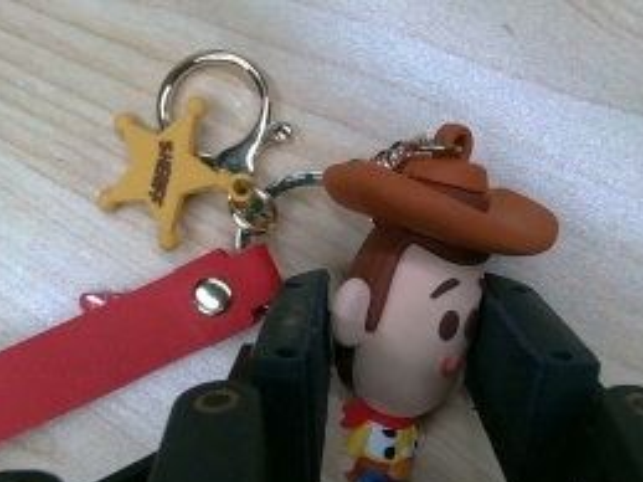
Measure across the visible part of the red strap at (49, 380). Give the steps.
True size: about 1.5 cm
Opposite edges: (30, 339), (63, 411)
Apparent size = sqrt((63 - 30)^2 + (411 - 339)^2) = 79 px
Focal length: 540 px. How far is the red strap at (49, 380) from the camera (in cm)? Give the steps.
Distance = focal length * true size / apparent size = 540 * 1.5 / 79 = 10.3 cm
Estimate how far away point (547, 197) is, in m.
0.11
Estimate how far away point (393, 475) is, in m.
0.09
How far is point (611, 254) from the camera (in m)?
0.11
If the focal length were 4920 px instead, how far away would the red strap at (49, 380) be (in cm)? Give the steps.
Distance = focal length * true size / apparent size = 4920 * 1.5 / 79 = 93.4 cm
